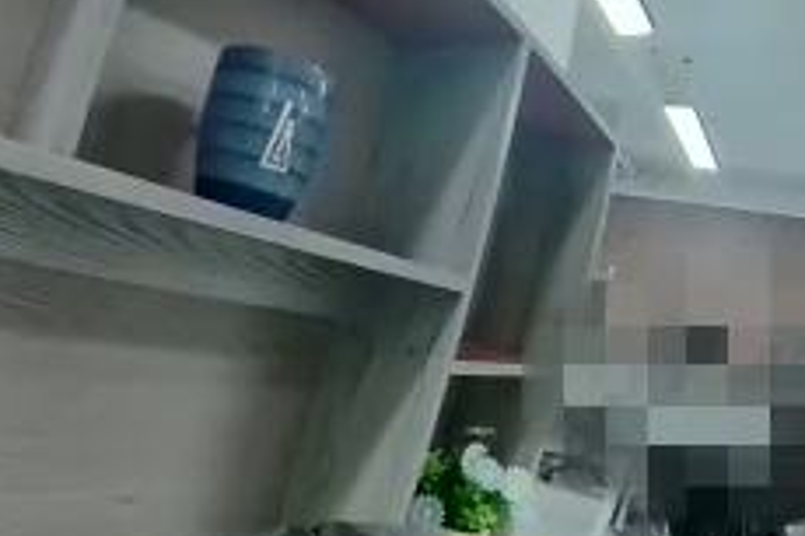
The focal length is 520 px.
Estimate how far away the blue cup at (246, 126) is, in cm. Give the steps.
Actual span ≈ 7.5 cm
Endpoints: (201, 114), (322, 148)
Apparent span = √((322 − 201)² + (148 − 114)²) = 126 px
Depth = focal length × actual span / apparent span = 520 × 7.5 / 126 = 31.0 cm
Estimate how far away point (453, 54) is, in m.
0.458
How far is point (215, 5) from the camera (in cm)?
36.3
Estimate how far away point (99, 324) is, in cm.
35.0
